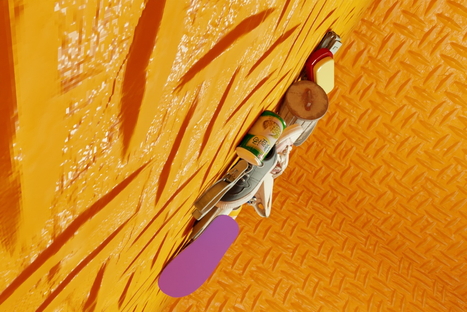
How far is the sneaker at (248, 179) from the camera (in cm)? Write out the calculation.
Edge pixels: (276, 145), (216, 206)
Actual span across the view ≈ 21.6 cm
Apparent span = √((276 − 216)² + (206 − 145)²) = 86 px
Focal length ≈ 400 px
Depth = focal length × actual span ÷ apparent span = 400 × 21.6 ÷ 86 = 100.5 cm
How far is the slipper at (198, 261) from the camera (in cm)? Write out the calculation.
Edge pixels: (165, 293), (236, 222)
Actual span across the view ≈ 28.7 cm
Apparent span = √((236 − 165)² + (293 − 222)²) = 100 px
Depth = focal length × actual span ÷ apparent span = 400 × 28.7 ÷ 100 = 114.8 cm
